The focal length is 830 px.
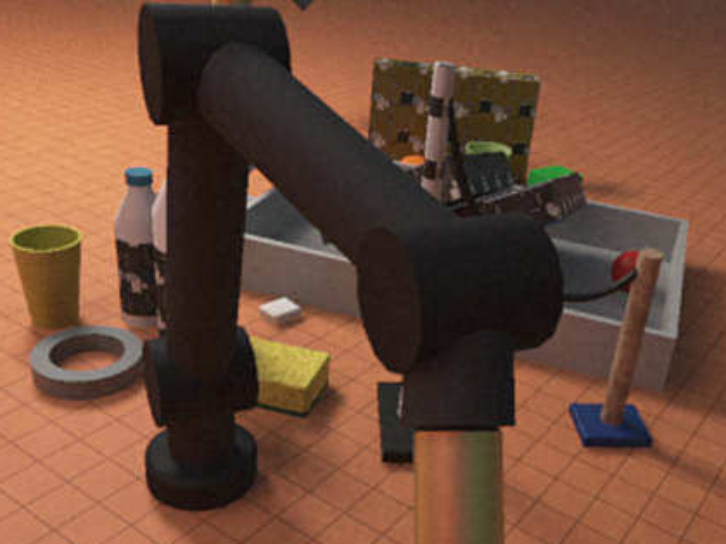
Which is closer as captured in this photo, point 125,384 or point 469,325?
point 469,325

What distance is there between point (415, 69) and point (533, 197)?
55.6 centimetres

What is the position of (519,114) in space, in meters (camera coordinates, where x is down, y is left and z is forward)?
(-0.285, -0.283, 1.488)

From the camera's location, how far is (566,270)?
1.229 m

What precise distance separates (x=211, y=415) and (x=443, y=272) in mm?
391

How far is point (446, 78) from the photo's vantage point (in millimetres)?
696

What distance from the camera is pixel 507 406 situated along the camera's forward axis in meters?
0.398

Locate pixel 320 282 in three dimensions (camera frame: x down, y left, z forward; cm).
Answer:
(1.3, 5.3, 106.7)

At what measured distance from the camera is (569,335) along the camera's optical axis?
0.964m

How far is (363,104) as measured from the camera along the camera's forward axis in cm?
199.3

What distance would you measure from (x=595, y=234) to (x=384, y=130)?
17.42 inches

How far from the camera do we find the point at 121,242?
96.9cm

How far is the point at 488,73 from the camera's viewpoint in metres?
1.483

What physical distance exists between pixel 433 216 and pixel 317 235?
0.862m

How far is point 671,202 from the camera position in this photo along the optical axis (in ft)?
5.048
